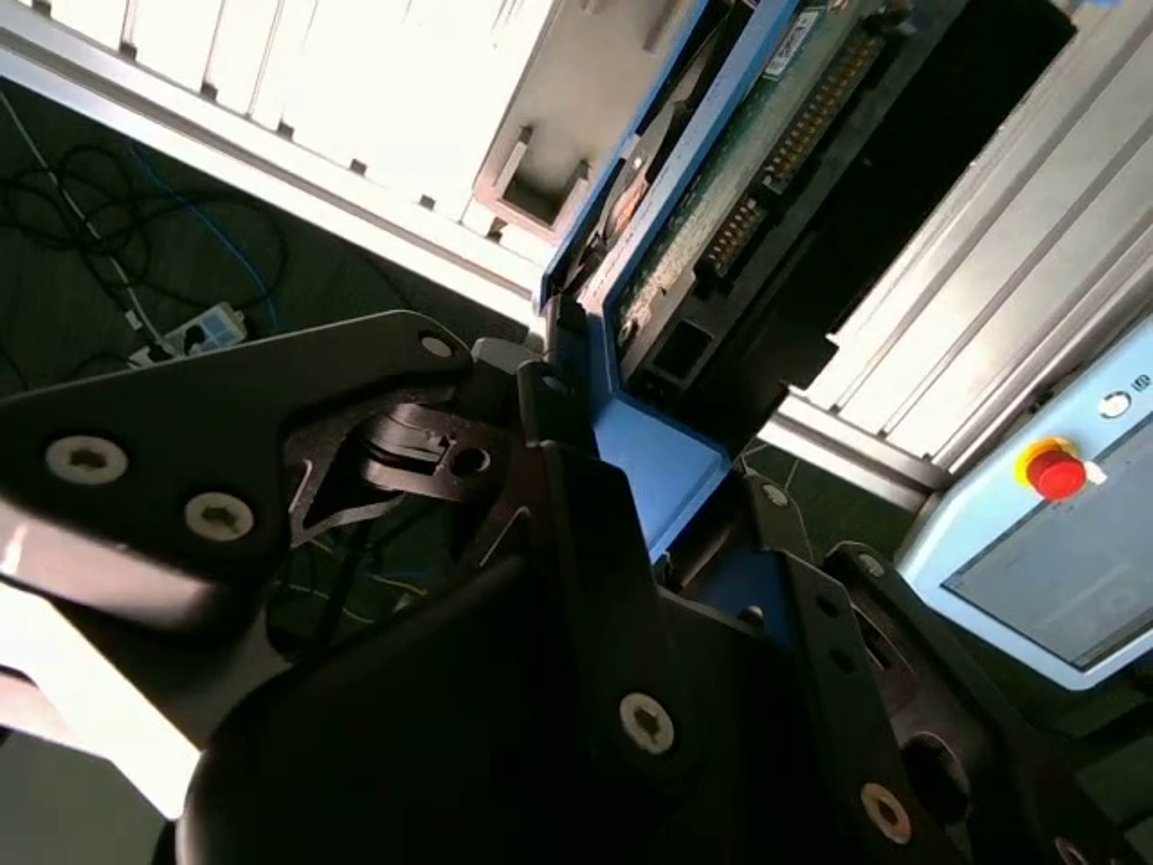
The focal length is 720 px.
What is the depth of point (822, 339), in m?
0.12
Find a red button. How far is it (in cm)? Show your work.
Pixel: (1054, 473)
Edges: (1045, 451), (1068, 496)
Apparent size = √((1068 - 1045)² + (496 - 451)²) = 51 px
Physical size ≈ 3.0 cm
Depth = focal length · physical size / apparent size = 720 · 3.0 / 51 = 42.4 cm
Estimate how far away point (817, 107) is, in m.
0.11
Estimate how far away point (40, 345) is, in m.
1.32
